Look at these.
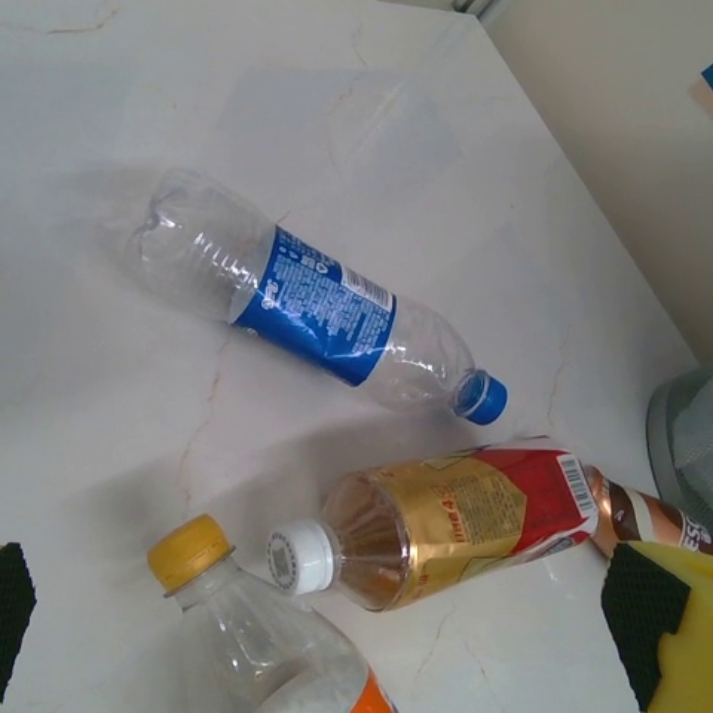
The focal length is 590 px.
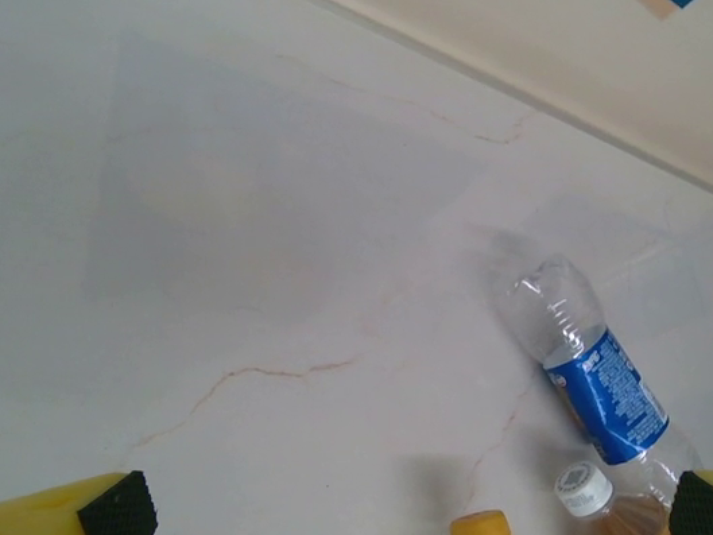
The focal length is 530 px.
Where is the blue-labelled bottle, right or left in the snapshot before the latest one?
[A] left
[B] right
[A]
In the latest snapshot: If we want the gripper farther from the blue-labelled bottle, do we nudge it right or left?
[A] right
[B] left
[B]
